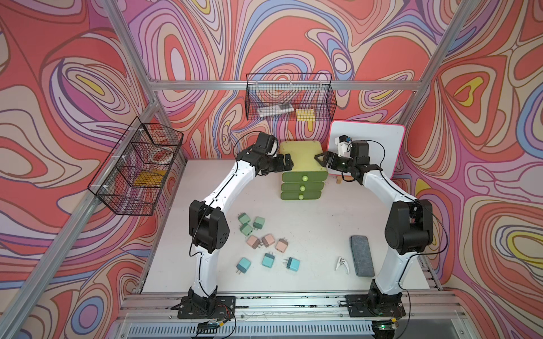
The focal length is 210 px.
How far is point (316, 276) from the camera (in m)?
0.822
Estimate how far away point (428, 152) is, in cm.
88.9
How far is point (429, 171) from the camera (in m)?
0.883
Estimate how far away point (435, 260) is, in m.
0.865
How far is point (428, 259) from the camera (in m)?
0.904
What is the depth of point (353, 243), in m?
0.867
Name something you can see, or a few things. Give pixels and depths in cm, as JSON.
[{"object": "green plug one", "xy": [243, 218], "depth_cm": 96.1}, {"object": "green plug two", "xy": [259, 221], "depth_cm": 95.5}, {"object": "green plug three", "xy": [245, 228], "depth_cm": 92.3}, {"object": "pink plug three", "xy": [281, 245], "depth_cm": 88.1}, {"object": "teal plug two", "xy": [268, 260], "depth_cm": 84.0}, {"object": "yellow item in left basket", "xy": [149, 178], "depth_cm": 72.9}]
